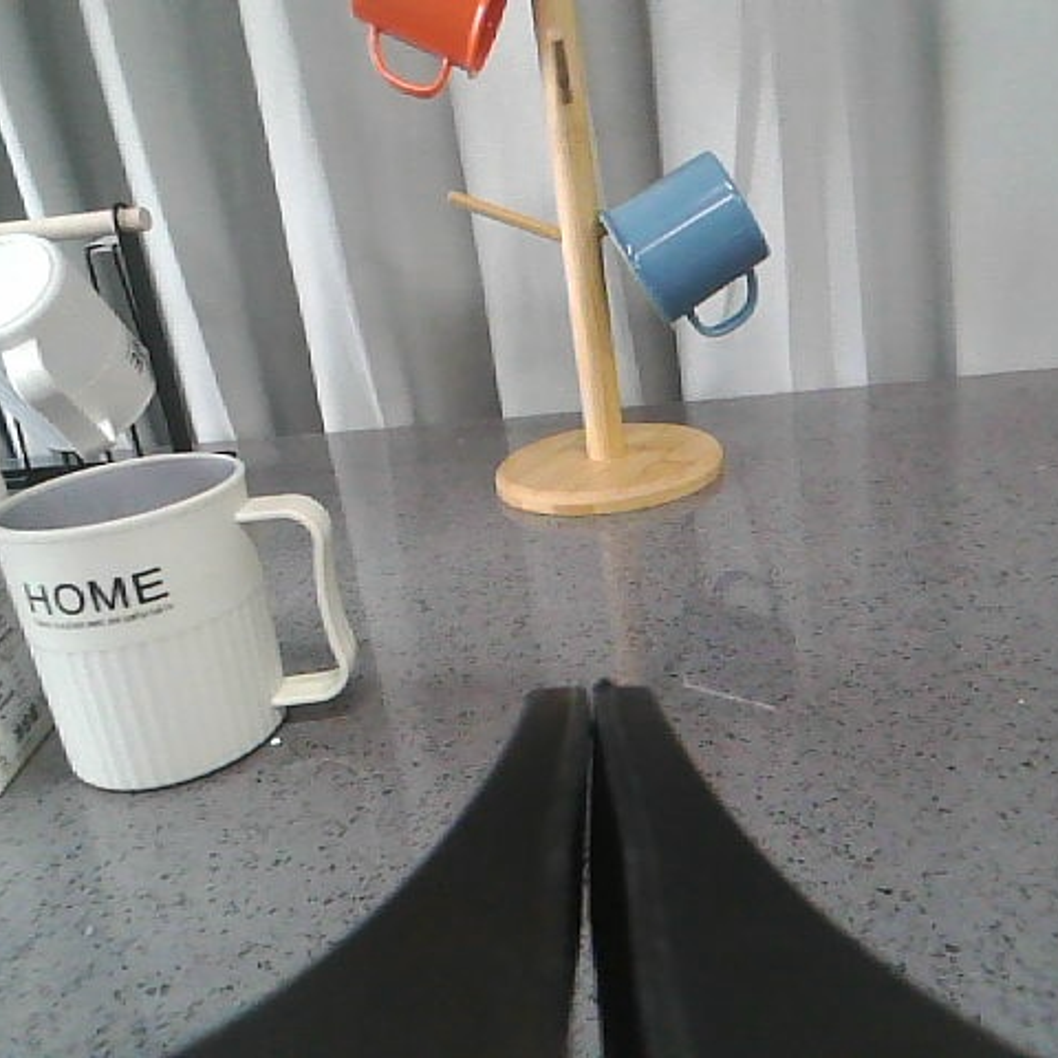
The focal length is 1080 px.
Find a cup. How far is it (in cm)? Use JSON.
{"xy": [131, 563], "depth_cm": 34.2}
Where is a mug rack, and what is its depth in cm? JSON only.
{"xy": [111, 232], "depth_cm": 61.3}
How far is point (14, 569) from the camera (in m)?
0.345
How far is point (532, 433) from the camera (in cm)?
72.9
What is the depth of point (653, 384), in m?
0.764
